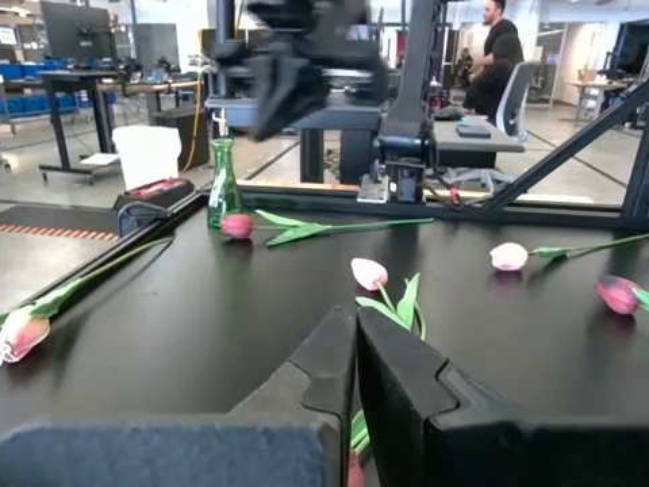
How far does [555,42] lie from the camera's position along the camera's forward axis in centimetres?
480.4

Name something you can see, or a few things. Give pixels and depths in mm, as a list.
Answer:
- pink tulip [237, 225]: 622 mm
- green vase [223, 186]: 662 mm

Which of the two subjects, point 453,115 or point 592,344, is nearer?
point 592,344

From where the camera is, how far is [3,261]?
2402 millimetres

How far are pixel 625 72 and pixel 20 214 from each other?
5933 millimetres

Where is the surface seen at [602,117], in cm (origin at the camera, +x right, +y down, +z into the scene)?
(42.0, -19.1, 66.6)

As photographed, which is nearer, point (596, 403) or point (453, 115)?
point (596, 403)

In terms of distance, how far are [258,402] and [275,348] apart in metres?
0.345

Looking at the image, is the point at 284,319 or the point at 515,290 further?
the point at 515,290

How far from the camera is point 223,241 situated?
0.624 metres

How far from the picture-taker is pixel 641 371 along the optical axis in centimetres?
37.6

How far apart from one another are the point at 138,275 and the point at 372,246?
1.010 ft

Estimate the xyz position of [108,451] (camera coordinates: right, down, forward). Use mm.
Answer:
(-18, 17, 35)

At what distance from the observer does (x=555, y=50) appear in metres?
4.833

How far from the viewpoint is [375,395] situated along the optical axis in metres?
0.081

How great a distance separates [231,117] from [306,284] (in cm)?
73.3

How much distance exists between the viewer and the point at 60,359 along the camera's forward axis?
0.381 meters

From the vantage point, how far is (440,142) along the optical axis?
1.080 metres
